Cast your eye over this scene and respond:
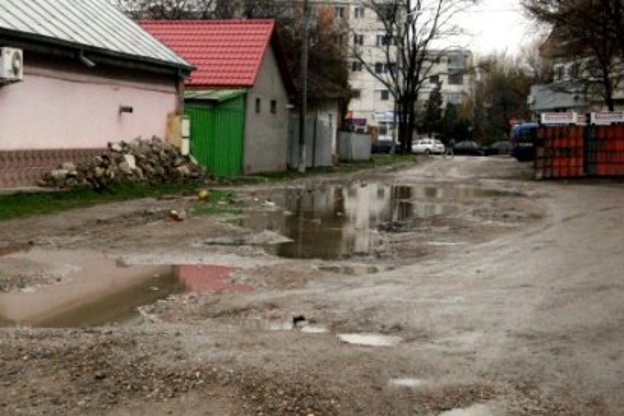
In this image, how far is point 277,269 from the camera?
1152 cm

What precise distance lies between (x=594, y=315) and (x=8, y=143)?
14.8 meters

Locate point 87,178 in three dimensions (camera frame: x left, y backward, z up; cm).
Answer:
(531, -2298, 71)

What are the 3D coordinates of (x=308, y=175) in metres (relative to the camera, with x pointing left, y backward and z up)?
(0.16, -36.88, 1.20)

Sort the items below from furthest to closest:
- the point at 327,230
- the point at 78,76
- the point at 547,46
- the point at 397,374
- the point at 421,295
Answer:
the point at 547,46 → the point at 78,76 → the point at 327,230 → the point at 421,295 → the point at 397,374

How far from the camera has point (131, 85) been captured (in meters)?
26.5

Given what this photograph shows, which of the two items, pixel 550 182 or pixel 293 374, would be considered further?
pixel 550 182

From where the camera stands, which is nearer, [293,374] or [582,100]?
[293,374]

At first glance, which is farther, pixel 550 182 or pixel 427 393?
pixel 550 182

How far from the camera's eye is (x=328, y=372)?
646 cm

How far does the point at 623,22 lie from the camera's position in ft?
114

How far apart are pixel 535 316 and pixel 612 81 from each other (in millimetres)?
41596

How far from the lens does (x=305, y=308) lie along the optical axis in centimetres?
886

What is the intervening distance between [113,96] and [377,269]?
50.5ft

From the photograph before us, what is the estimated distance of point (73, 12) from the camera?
979 inches

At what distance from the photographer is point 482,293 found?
995 centimetres

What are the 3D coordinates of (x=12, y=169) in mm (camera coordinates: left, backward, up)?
(6430, -20698, 850)

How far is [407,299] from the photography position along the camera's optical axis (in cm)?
950

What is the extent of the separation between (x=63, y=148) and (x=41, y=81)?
192 cm

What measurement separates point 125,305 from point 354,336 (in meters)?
2.40

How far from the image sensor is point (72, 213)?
59.0 feet

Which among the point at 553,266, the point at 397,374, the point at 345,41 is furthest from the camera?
the point at 345,41

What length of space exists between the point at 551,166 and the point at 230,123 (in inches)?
427
